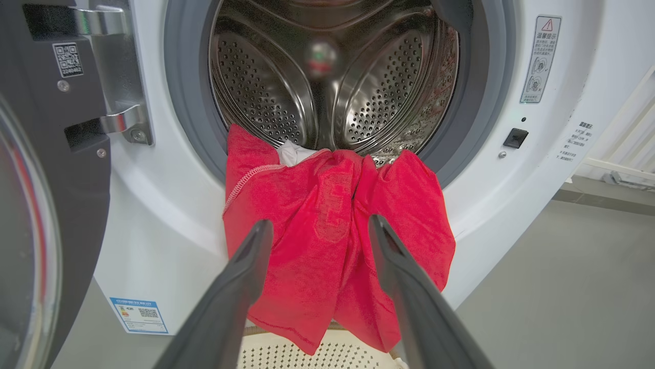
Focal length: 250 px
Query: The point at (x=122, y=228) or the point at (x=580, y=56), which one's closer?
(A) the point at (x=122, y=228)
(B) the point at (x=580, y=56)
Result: (B) the point at (x=580, y=56)
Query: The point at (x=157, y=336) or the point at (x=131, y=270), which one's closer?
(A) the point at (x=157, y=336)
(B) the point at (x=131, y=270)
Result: (B) the point at (x=131, y=270)
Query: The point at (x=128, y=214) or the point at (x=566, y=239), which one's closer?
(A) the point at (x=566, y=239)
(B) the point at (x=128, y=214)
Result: (B) the point at (x=128, y=214)
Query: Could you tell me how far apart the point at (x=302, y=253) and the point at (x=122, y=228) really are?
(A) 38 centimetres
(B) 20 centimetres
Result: (B) 20 centimetres
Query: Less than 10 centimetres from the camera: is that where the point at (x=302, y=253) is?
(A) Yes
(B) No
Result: (B) No
